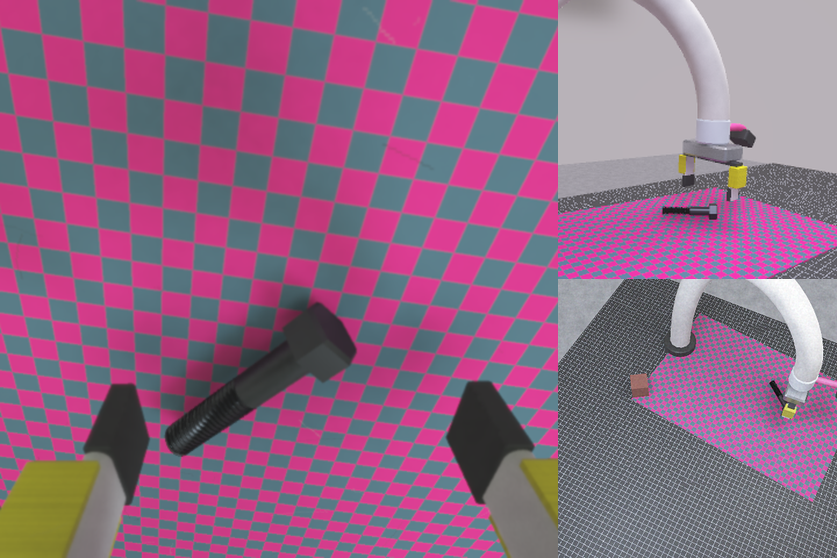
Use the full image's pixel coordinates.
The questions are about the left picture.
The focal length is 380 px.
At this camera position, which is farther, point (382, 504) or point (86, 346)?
point (382, 504)

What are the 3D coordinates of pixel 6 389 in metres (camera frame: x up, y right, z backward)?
(-0.054, -0.133, -0.178)

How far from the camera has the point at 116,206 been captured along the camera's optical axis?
130 millimetres

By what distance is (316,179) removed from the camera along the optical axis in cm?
12.6

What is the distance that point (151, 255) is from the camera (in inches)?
5.51

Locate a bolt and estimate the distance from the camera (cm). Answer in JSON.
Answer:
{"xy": [269, 376], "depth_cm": 14.6}

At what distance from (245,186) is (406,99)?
0.055 meters

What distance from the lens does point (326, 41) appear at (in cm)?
10.6

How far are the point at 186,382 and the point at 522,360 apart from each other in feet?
0.481

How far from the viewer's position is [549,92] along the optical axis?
0.113 metres

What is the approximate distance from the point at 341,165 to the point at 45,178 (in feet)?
0.326

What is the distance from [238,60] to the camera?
108mm

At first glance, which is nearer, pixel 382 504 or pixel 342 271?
pixel 342 271

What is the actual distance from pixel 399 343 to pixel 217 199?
0.096 meters

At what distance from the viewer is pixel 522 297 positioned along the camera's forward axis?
149 millimetres

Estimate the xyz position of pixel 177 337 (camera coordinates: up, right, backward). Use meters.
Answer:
(-0.025, -0.044, -0.160)

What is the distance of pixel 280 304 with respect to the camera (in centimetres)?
15.1
